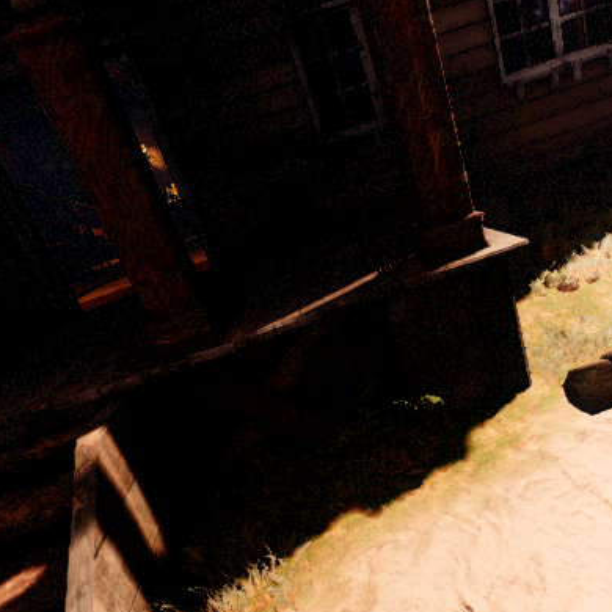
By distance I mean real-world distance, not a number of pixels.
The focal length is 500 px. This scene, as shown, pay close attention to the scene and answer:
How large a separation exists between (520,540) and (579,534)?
0.25 metres

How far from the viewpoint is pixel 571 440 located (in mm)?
2469

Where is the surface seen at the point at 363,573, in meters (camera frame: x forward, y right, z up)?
(2.17, 0.27, -1.23)

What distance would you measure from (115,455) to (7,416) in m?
0.85

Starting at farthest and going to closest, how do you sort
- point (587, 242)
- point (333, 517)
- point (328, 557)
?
point (587, 242), point (333, 517), point (328, 557)

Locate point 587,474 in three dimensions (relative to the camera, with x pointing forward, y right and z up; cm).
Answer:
(216, 134, -80)

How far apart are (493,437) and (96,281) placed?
8.89 metres

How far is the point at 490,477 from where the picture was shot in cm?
243

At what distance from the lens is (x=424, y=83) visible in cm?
271

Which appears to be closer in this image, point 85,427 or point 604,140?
point 85,427

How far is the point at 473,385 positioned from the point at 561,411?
0.55m

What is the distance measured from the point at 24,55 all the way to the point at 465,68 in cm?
417

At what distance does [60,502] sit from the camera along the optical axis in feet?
8.06

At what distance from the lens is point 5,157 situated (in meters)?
16.8

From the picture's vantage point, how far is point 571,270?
399 cm

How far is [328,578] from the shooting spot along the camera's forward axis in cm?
221

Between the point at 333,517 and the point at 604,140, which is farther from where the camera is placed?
the point at 604,140

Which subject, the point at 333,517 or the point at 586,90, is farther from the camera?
the point at 586,90

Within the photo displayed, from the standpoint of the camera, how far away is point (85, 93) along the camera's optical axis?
2689 mm

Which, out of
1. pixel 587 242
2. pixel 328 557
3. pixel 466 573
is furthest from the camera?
pixel 587 242

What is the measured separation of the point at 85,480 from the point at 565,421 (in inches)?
96.6

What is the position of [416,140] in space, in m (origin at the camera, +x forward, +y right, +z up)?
(2.77, 0.62, 0.88)

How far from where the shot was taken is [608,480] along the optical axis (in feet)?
6.92
